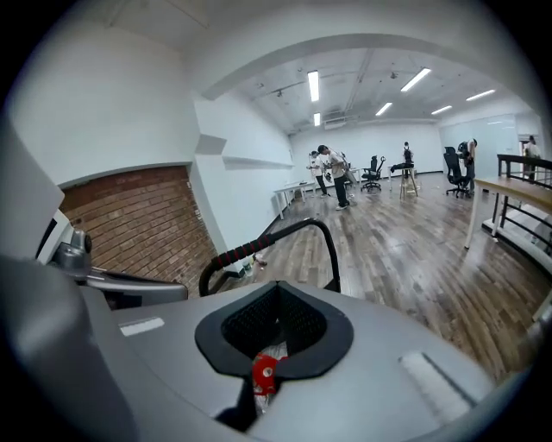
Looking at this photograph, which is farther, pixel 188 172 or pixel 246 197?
pixel 246 197

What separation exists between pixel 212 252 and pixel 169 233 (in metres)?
0.53

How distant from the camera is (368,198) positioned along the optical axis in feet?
9.87

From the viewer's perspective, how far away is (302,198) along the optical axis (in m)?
4.83

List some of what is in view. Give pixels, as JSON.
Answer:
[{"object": "snack wrapper", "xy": [263, 370]}]

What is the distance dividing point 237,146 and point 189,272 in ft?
6.00

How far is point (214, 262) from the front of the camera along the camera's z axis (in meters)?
0.31

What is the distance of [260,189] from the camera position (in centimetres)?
260.5

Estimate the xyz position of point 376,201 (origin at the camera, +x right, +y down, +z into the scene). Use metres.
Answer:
(2.331, -0.407, 2.599)

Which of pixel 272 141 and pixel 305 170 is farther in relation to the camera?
pixel 305 170

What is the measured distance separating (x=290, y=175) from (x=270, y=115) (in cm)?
232.8

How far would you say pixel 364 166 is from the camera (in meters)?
4.63

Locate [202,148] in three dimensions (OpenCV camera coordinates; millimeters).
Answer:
(-738, -686, 1074)

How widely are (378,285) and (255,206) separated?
6.789 feet

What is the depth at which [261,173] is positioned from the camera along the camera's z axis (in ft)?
8.97

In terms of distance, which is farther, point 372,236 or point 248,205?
point 248,205

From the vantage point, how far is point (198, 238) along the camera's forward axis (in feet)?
3.92

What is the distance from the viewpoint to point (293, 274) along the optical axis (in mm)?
1277
